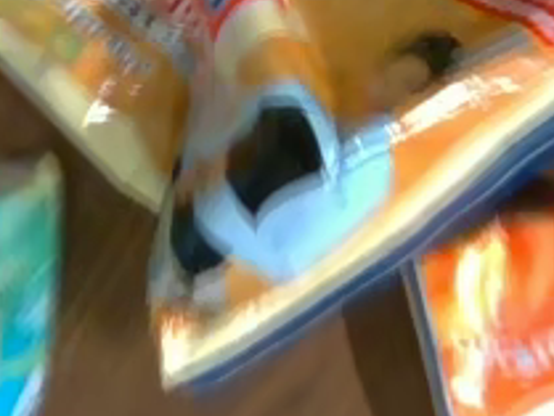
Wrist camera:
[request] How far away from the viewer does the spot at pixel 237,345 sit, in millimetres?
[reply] 205
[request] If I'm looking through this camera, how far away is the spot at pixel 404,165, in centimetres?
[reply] 17.9
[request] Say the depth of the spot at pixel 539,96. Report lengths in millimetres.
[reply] 182
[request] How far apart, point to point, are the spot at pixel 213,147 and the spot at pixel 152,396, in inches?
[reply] 3.7
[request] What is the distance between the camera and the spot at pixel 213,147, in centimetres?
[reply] 18.7
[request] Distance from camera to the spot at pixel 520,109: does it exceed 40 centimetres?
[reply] No.
